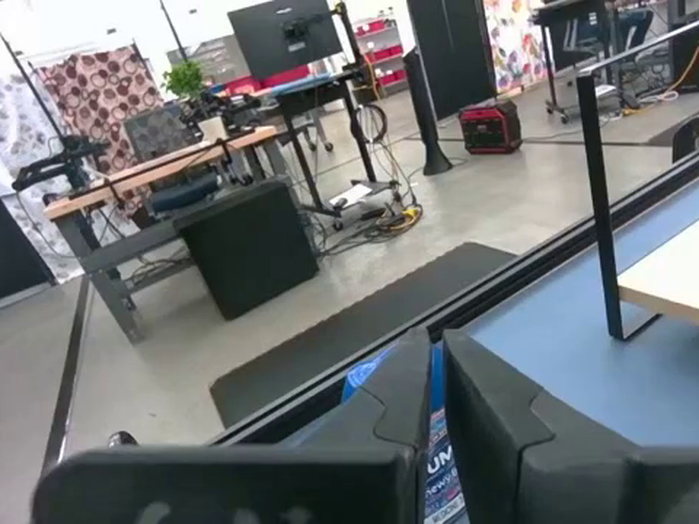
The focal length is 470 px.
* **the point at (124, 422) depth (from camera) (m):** 2.165
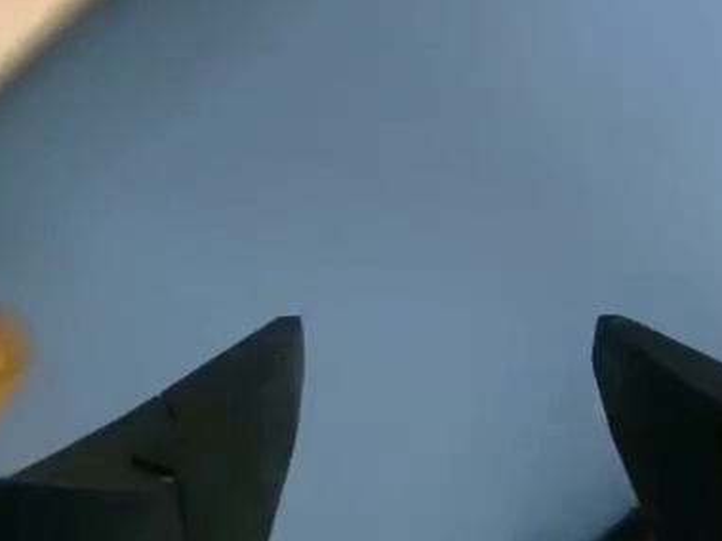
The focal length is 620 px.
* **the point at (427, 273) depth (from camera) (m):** 0.252
